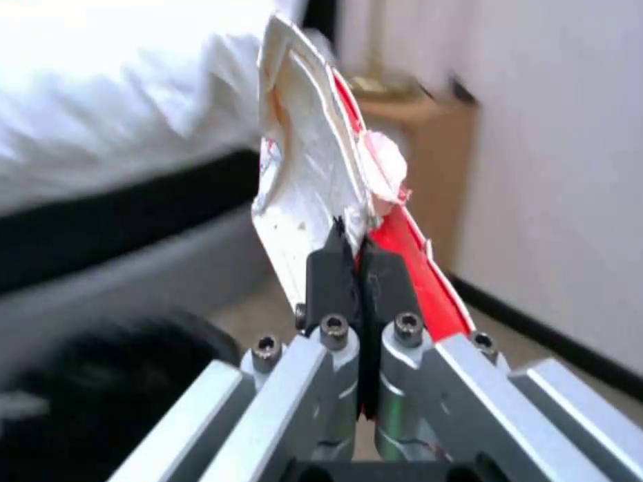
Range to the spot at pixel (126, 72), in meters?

roughly 0.649 meters

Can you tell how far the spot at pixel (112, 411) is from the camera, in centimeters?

roughly 33.6 centimeters

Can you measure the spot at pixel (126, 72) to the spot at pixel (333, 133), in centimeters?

roughly 66.6 centimeters

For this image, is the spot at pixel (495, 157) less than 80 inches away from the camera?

yes

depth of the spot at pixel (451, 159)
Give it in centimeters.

roughly 80.4 centimeters

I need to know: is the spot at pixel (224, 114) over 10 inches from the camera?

yes

